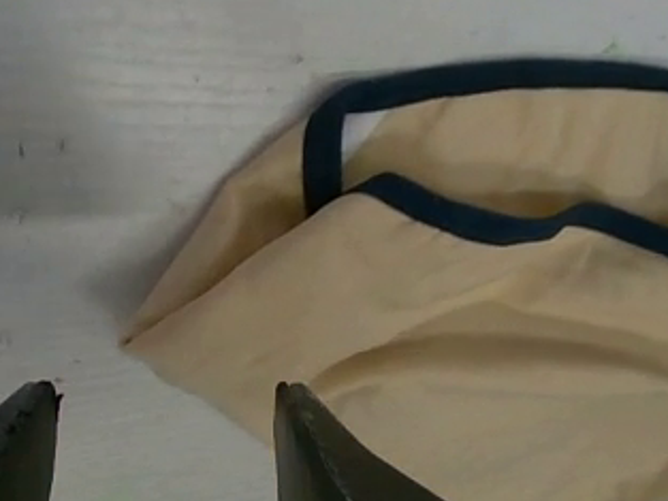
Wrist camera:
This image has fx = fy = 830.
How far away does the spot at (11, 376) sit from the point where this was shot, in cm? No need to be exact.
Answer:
18 cm
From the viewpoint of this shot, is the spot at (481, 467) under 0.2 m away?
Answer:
no
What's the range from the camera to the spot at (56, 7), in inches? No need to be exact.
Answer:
6 in
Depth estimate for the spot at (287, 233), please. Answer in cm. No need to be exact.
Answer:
19 cm
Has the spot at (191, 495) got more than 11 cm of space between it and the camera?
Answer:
yes
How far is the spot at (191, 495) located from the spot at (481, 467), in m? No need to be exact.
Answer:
0.10 m
